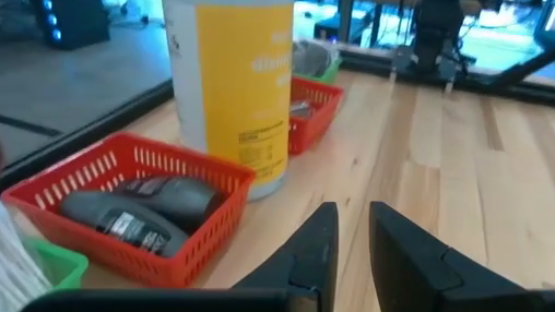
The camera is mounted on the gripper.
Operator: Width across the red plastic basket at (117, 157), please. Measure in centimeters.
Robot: 15.8 centimetres
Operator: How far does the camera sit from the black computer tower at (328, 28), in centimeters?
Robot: 249.0 centimetres
